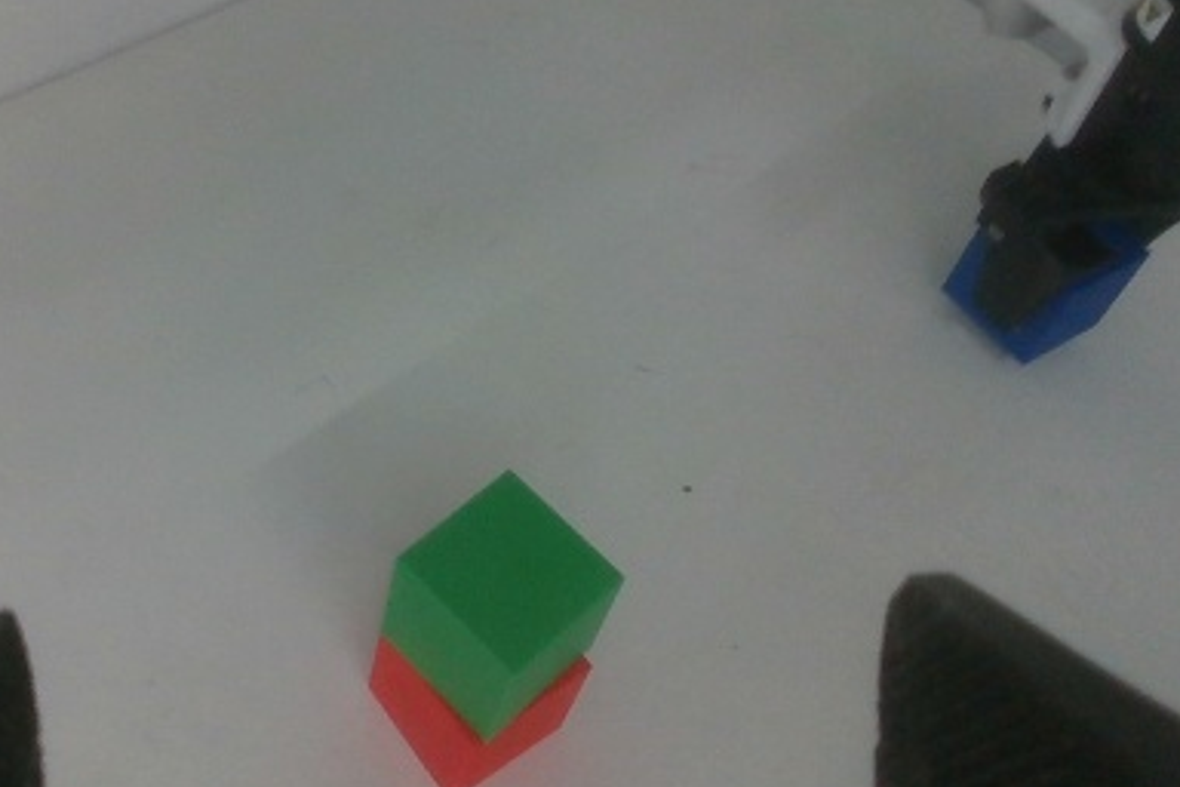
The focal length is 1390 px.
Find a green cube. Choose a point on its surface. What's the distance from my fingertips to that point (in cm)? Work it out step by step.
Where the fingertips would meet: at (479, 688), depth ≈ 11.9 cm
Green cube: at (499, 597), depth ≈ 40.0 cm
Forward = object depth - fingertip depth = 40.0 - 11.9 = 28.1 cm
Right of the fingertips ≈ 1.4 cm
Down from the fingertips ≈ 4.2 cm
Total distance = sqrt(forward^2 + right^2 + down^2) = sqrt(28.1^2 + 1.4^2 + 4.2^2) = 28.4 cm
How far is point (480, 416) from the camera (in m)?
0.574
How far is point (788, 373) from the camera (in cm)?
60.4
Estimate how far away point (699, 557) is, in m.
0.541
